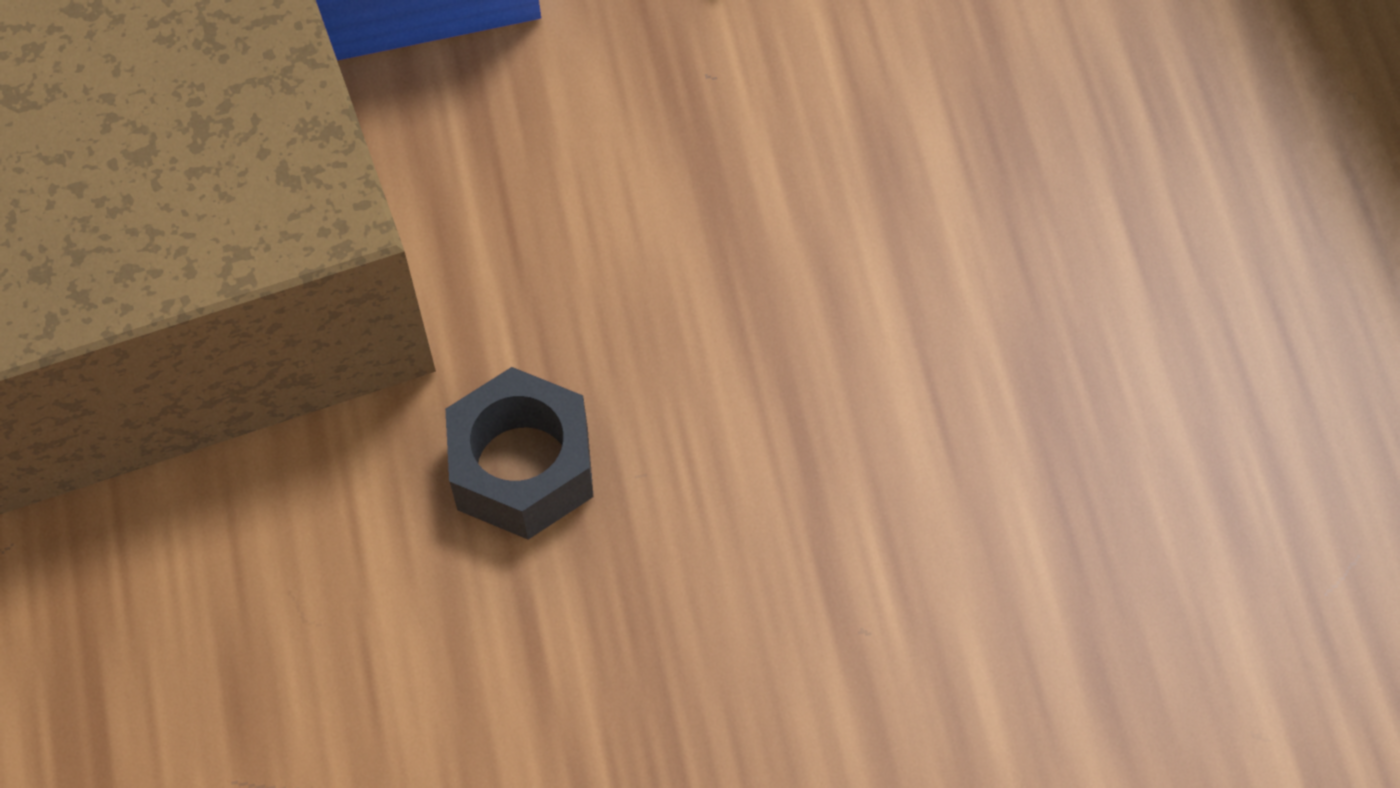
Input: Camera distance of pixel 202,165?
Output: Pixel 202,165 sits about 32.5 centimeters away.
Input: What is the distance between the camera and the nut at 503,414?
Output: 34.2 centimeters.
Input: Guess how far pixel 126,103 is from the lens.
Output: The depth is 33.0 centimeters.
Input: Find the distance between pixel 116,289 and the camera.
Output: 31.7 centimeters from the camera.
